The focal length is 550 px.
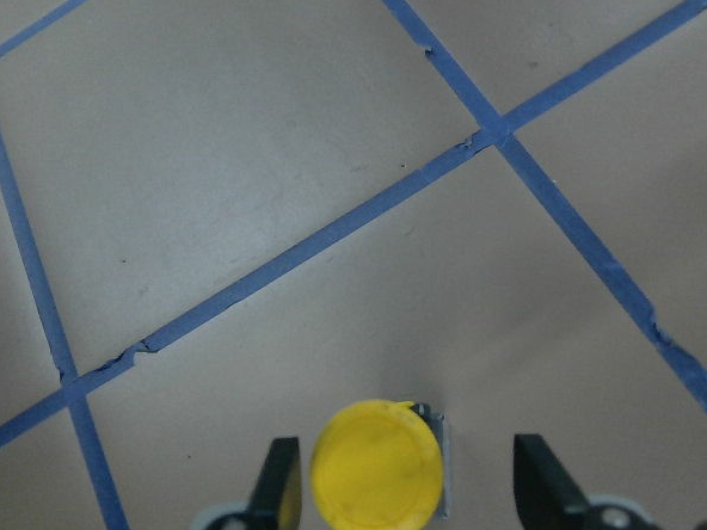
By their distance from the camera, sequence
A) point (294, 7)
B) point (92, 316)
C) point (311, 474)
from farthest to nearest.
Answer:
1. point (294, 7)
2. point (92, 316)
3. point (311, 474)

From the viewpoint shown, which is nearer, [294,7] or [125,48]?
[294,7]

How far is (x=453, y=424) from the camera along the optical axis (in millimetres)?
225

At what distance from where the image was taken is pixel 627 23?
0.256 m

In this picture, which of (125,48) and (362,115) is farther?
(125,48)

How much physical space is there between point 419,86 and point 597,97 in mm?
84

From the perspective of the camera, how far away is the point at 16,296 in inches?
11.96

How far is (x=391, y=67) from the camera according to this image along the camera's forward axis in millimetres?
283

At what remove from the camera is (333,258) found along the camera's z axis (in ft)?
0.856

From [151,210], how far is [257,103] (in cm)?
8.1

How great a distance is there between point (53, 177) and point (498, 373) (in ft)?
0.884

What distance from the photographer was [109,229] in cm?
30.1

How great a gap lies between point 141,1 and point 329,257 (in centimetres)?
21.8

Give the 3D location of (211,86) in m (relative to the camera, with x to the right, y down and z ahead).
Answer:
(-0.079, -0.100, 0.311)

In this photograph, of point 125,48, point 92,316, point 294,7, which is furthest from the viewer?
point 125,48

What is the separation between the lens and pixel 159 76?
32.4 centimetres

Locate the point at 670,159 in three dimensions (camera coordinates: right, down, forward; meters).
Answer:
(0.136, -0.045, 0.232)

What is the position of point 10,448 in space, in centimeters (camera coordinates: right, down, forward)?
(-17.0, 9.1, 27.7)

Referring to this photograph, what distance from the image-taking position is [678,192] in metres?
0.227

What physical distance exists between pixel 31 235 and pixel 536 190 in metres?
0.272

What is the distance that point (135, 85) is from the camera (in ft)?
1.072

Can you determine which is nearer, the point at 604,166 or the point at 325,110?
the point at 604,166

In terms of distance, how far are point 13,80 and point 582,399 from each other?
1.241 ft
